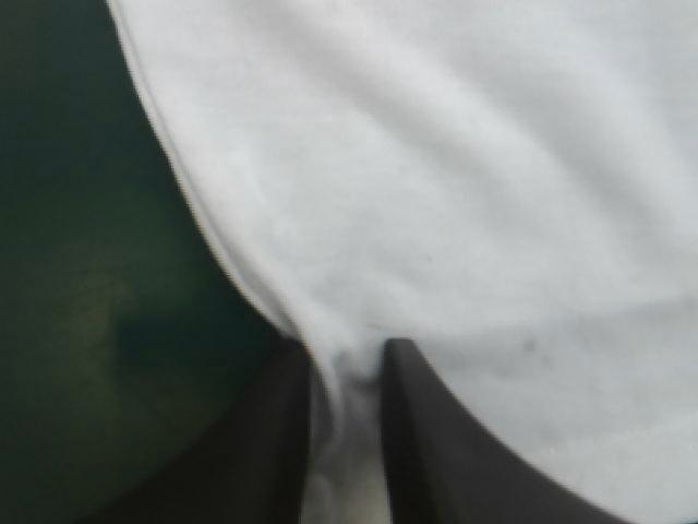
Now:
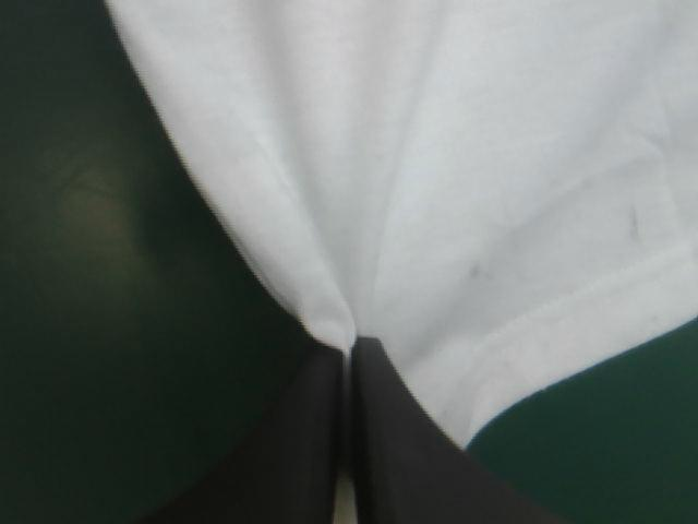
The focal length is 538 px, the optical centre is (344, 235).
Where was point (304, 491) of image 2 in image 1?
on the gripper
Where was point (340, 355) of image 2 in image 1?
on the gripper
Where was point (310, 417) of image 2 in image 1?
on the gripper
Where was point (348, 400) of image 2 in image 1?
on the gripper
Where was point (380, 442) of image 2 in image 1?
on the gripper
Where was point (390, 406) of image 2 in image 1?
on the gripper
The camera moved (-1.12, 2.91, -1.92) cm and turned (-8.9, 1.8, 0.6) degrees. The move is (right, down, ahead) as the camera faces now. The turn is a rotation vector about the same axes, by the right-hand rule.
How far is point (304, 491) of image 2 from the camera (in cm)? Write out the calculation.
Match in image 1: it moves with the camera, so can't triangulate
Depth ≈ 6.4 cm
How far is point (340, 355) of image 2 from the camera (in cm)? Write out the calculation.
Match in image 1: it moves with the camera, so can't triangulate
Depth ≈ 10.6 cm
